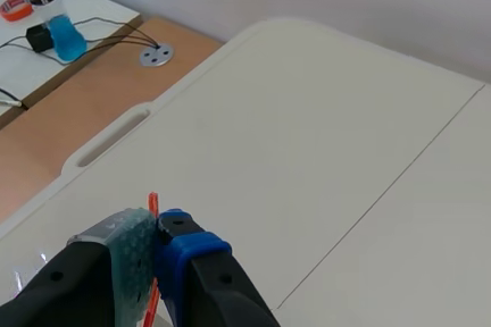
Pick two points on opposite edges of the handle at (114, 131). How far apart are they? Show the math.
Real size ≈ 13.2 cm
Endpoints: (63, 173), (150, 103)
Size in pixels = sqrt((150 - 63)^2 + (173 - 103)^2) = 112 px
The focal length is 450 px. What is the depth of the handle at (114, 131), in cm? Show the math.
Depth = focal length * real size / size in pixels = 450 * 13.2 / 112 = 53.0 cm
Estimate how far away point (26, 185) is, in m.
0.80
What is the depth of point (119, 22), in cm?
101.7
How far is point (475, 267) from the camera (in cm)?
33.1
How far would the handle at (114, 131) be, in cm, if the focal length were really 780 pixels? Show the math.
Depth = focal length * real size / size in pixels = 780 * 13.2 / 112 = 91.9 cm
